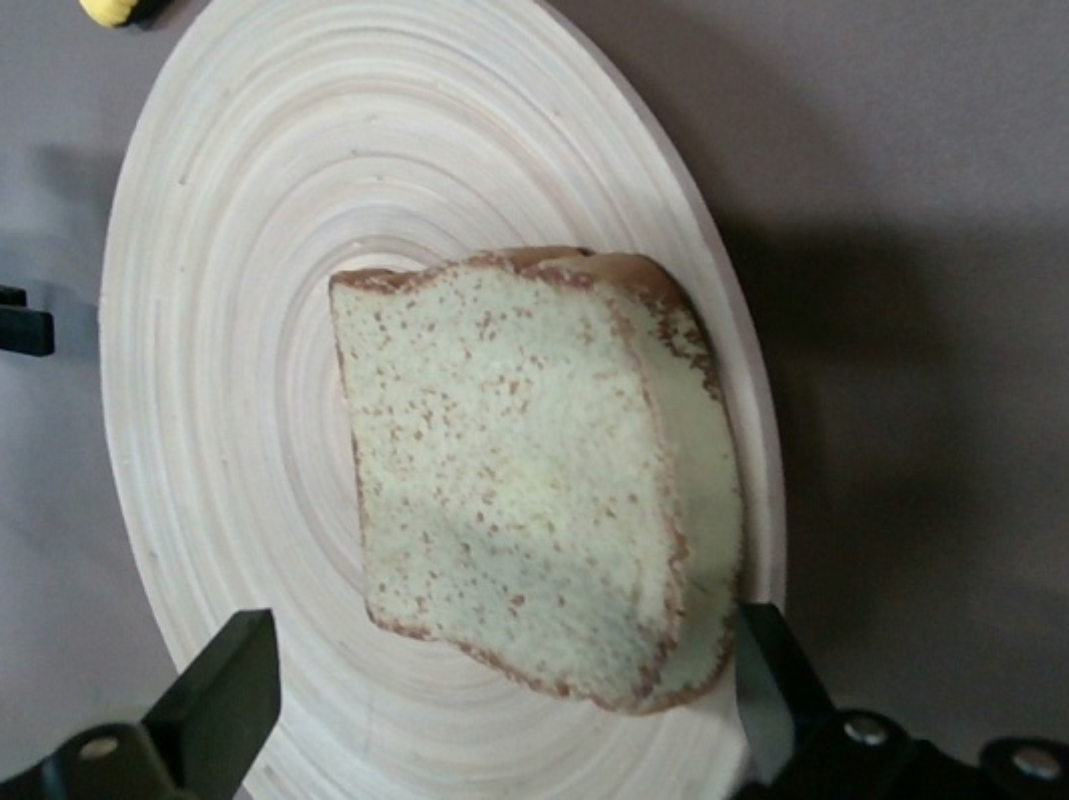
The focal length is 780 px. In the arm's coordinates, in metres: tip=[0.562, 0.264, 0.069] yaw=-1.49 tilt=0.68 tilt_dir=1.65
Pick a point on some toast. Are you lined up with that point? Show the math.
Toast: at (514, 496)
Going straight down, the gripper lands at: (559, 590)
Gap right in the image ≈ -0.014 m
Gap up in the image ≈ 0.019 m
Image right, in the arm's axes = (cos(yaw), sin(yaw)) = (cos(-1.49), sin(-1.49)) = (0.081, -0.997)
Image up, in the arm's axes = (-sin(yaw), cos(yaw)) = (0.997, 0.081)
Move = gap right × image right + gap up × image up = -0.014 × (0.081, -0.997) + 0.019 × (0.997, 0.081) = (0.018, 0.015) m
Goal = tip + move = (0.562, 0.264) + (0.018, 0.015) = (0.580, 0.279) m
Distance to move = √(0.018² + 0.015²) = 0.023 m
Lined up (within 0.02 m)? 0.023 ≥ 0.02, so no
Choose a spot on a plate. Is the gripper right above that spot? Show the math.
Plate: at (255, 255)
Going straight down, the gripper lands at: (559, 590)
Gap right in the image ≈ -0.165 m
Gap up in the image ≈ 0.077 m
Image right, in the arm's axes = (cos(yaw), sin(yaw)) = (cos(-1.49), sin(-1.49)) = (0.081, -0.997)
Image up, in the arm's axes = (-sin(yaw), cos(yaw)) = (0.997, 0.081)
Move = gap right × image right + gap up × image up = -0.165 × (0.081, -0.997) + 0.077 × (0.997, 0.081) = (0.063, 0.171) m
Goal = tip + move = (0.562, 0.264) + (0.063, 0.171) = (0.625, 0.435) m
Distance to move = √(0.063² + 0.171²) = 0.182 m
Lined up (within 0.02 m)? 0.182 ≥ 0.02, so no
